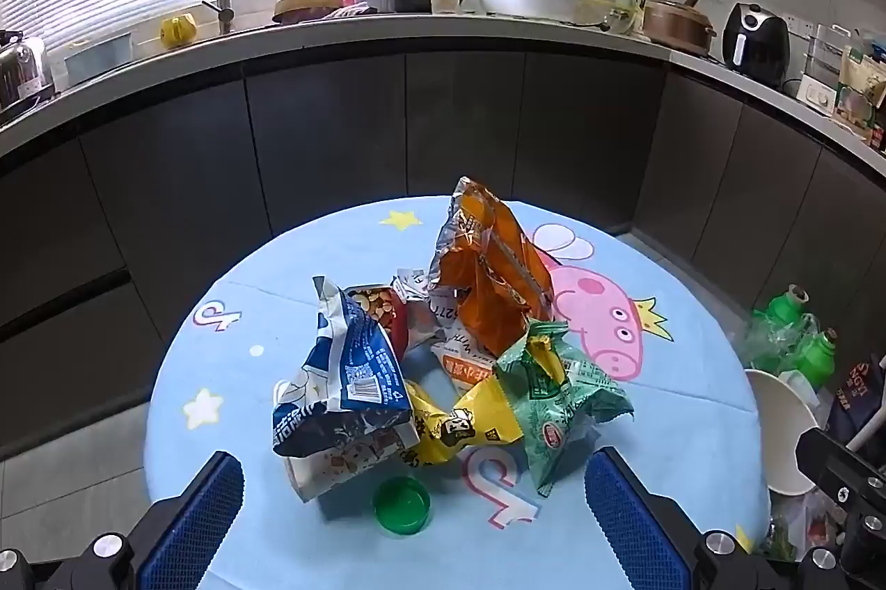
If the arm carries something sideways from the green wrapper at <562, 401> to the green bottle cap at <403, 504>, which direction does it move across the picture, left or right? left
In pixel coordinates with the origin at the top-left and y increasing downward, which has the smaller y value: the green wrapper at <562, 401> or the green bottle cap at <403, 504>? the green wrapper
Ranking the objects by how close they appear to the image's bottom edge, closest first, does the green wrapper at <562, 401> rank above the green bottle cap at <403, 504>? no
